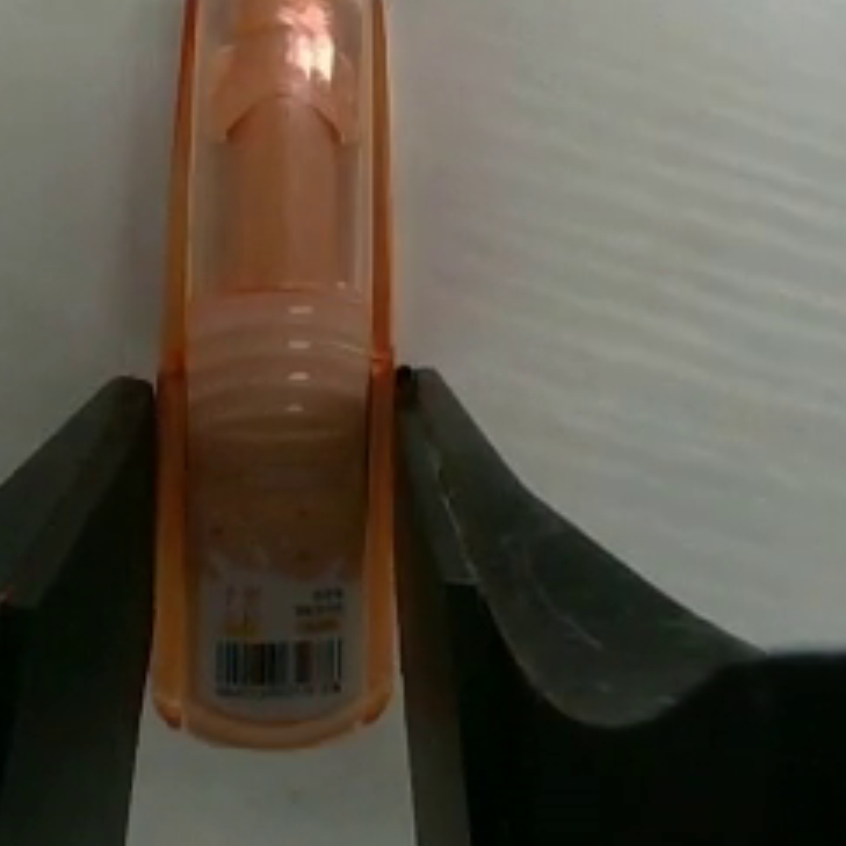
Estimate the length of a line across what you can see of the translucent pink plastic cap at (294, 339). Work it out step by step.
Actual span ≈ 2.4 cm
Edges: (165, 339), (388, 339)
Apparent span = 388 - 165 = 223 px
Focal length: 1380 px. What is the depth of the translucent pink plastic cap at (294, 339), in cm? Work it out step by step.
Depth = focal length × actual span / apparent span = 1380 × 2.4 / 223 = 14.9 cm
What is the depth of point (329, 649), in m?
0.145
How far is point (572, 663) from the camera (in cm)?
7.3
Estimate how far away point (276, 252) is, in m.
0.144
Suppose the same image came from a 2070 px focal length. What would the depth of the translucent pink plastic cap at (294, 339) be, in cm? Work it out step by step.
Depth = focal length × actual span / apparent span = 2070 × 2.4 / 223 = 22.3 cm
